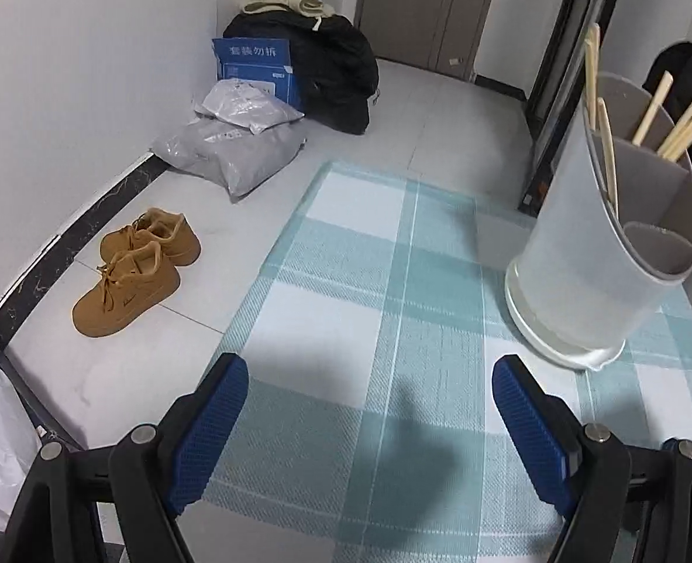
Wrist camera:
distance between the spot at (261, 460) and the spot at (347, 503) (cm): 5
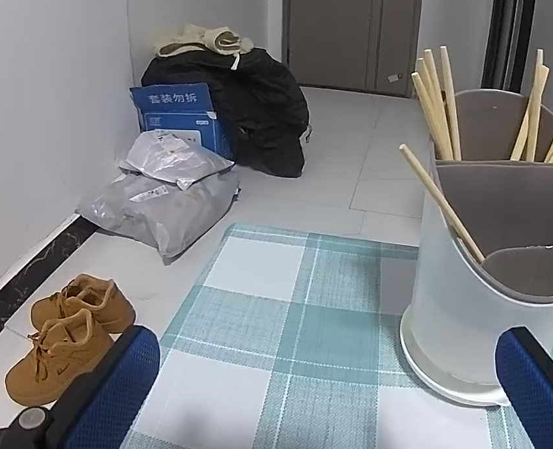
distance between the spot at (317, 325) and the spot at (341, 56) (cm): 239
